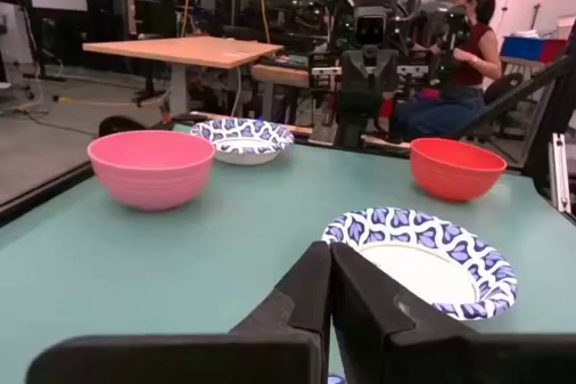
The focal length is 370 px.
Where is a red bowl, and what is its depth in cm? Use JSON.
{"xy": [457, 169], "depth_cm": 54.9}
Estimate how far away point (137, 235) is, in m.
0.409
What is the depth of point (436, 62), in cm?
55.8
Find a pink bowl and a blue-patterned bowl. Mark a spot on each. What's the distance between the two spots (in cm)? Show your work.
Pink bowl: pixel (169, 180), depth ≈ 40.8 cm
Blue-patterned bowl: pixel (436, 259), depth ≈ 40.9 cm
Difference across the image ≈ 30.9 cm
Depth difference = 40.9 - 40.8 = 0.1 cm
Distance = sqrt(difference across the image^2 + depth difference^2) = sqrt(30.9^2 + 0.1^2) = 30.9 cm
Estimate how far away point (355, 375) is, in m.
0.077
